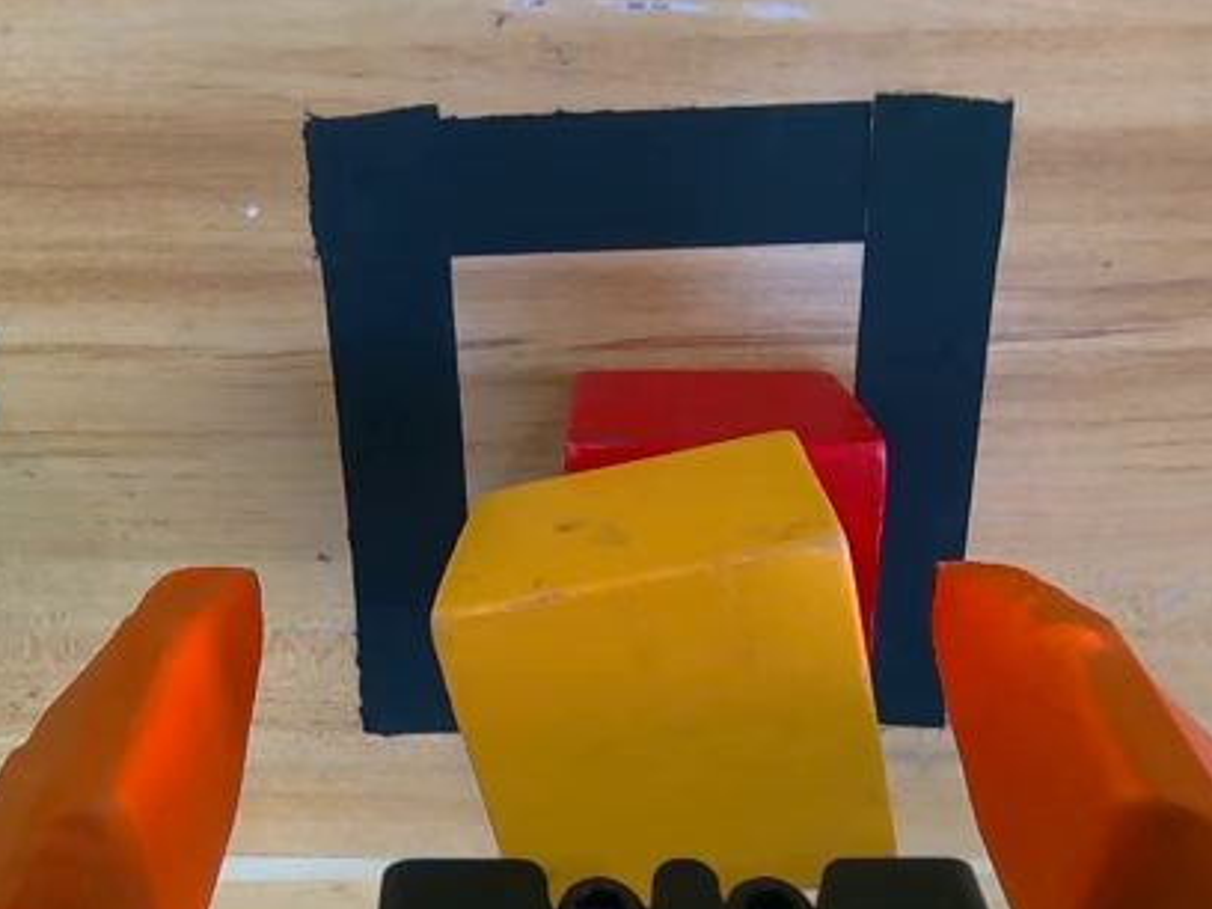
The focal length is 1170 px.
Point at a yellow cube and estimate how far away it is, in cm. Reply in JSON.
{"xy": [657, 652], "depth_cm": 11.2}
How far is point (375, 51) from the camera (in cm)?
16.7
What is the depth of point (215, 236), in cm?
17.8
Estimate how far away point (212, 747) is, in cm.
12.2
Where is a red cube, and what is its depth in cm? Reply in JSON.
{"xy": [678, 411], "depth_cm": 16.3}
